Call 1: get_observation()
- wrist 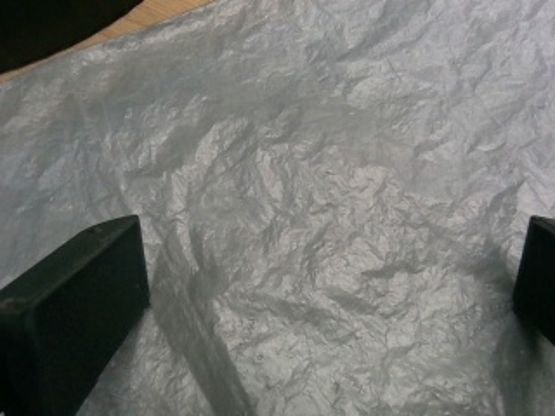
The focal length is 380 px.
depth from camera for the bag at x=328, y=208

10.5 cm

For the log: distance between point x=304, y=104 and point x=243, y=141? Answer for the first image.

2.4 cm

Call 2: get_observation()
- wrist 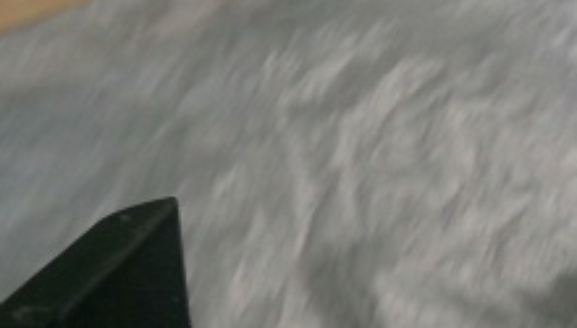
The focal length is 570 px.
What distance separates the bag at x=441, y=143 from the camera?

13.1 cm

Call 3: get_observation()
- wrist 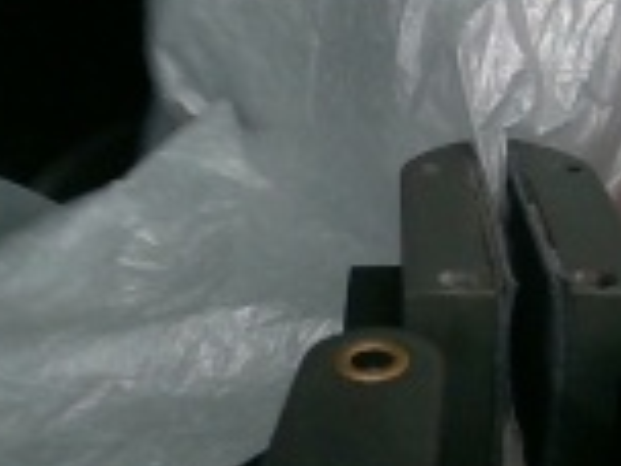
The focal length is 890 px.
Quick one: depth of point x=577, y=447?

7.9 cm

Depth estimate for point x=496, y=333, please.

7.9 cm

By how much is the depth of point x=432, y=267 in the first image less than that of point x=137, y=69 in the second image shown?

5.6 cm

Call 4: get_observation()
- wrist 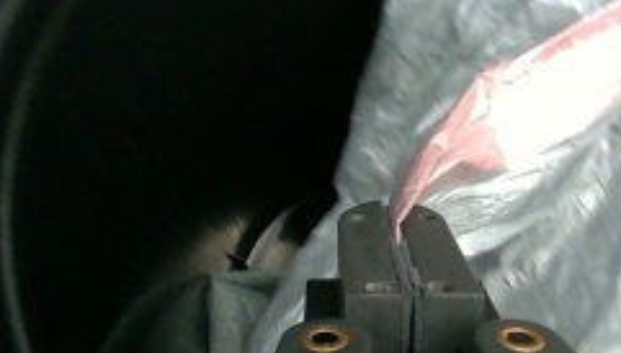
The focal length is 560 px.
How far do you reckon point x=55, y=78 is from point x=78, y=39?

1.3 cm

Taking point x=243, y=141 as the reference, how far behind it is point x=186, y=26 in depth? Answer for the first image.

2.3 cm

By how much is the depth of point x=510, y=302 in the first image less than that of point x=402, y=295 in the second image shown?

2.4 cm

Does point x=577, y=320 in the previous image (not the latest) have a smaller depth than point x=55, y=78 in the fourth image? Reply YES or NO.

YES

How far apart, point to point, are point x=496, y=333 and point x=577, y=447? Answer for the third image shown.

1.3 cm

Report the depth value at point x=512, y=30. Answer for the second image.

14.1 cm

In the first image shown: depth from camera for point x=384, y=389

8.6 cm

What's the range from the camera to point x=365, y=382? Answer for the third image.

6.9 cm

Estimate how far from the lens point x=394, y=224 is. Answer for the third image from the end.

12.4 cm

